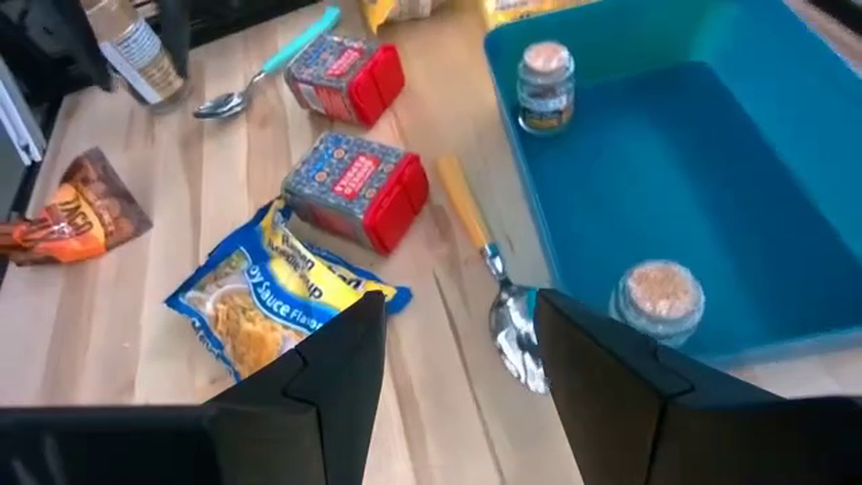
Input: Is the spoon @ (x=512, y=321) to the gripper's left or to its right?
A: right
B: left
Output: A
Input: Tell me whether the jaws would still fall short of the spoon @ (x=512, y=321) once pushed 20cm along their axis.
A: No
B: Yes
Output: A
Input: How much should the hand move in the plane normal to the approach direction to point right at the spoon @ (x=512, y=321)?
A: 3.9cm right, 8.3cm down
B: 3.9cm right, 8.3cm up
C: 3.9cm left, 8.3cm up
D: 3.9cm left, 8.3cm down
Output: A
